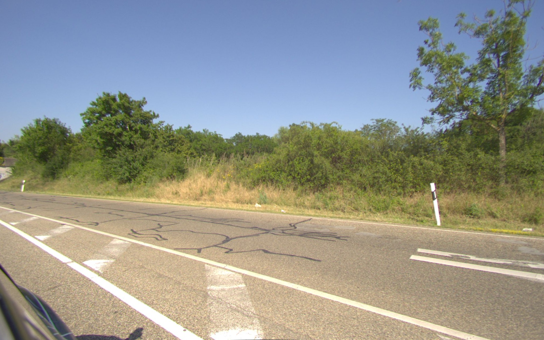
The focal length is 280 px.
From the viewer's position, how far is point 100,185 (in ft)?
82.5

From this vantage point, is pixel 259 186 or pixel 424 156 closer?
pixel 424 156

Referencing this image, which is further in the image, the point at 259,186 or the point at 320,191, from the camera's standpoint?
the point at 259,186

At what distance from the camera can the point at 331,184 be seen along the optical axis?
530 inches

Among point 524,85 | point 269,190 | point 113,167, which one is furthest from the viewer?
point 113,167

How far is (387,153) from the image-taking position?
13031mm

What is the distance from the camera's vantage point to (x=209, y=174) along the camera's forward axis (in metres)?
18.8

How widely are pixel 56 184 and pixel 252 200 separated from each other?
27.1m

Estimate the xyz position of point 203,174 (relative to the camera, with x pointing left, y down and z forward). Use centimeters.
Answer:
(434, 33, 1891)

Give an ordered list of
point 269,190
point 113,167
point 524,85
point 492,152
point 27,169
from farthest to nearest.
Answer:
point 27,169 → point 113,167 → point 269,190 → point 524,85 → point 492,152

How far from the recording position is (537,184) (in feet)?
29.1

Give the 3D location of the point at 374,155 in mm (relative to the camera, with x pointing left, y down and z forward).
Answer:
(-4908, -612, 12964)

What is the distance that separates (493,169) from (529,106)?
2223mm

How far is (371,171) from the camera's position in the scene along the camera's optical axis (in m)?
12.1

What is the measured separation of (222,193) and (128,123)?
44.1ft

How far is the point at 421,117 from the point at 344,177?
388 centimetres

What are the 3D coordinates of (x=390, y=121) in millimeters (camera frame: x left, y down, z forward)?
(-18225, -6898, 42094)

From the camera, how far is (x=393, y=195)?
11.2 metres

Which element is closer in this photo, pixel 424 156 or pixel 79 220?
pixel 79 220

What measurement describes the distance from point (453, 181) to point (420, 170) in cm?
118

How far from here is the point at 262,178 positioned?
15734mm

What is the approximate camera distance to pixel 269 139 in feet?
180

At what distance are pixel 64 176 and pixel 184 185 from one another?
20004 mm
